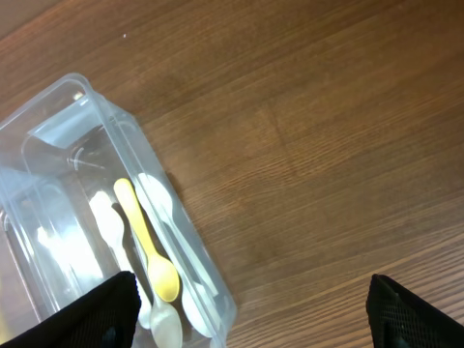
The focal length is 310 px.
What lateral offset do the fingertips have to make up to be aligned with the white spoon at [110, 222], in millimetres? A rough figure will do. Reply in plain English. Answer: The horizontal offset in the image from the tool tip to the white spoon at [110, 222] is 181 mm left.
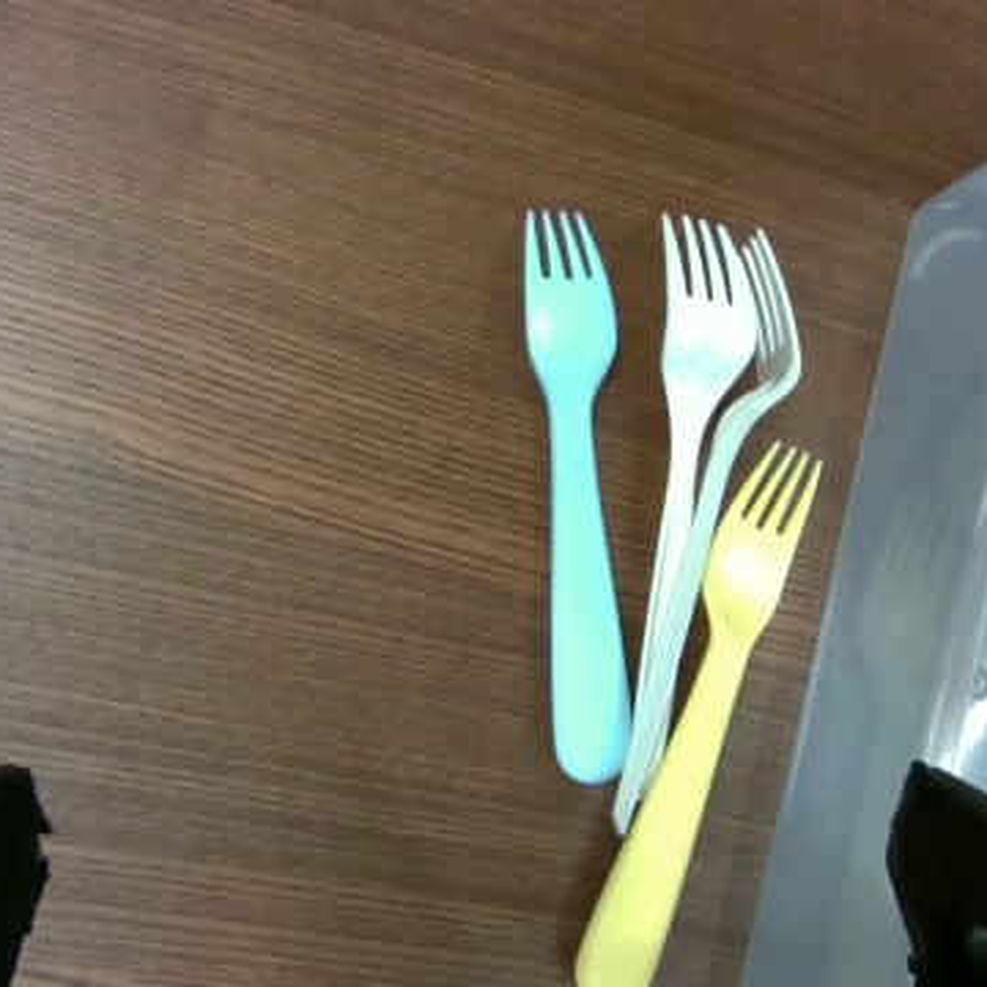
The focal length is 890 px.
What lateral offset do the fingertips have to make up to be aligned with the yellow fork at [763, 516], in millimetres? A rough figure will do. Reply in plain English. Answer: The horizontal offset in the image from the tool tip to the yellow fork at [763, 516] is 85 mm right.
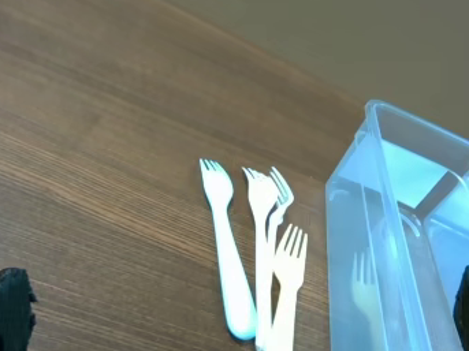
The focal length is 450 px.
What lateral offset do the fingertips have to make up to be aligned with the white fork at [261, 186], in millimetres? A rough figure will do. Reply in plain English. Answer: The horizontal offset in the image from the tool tip to the white fork at [261, 186] is 13 mm right.
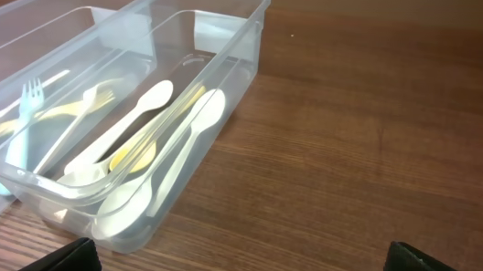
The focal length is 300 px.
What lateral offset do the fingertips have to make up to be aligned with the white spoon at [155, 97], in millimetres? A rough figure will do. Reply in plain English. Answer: The horizontal offset in the image from the tool tip to the white spoon at [155, 97] is 106 mm left.
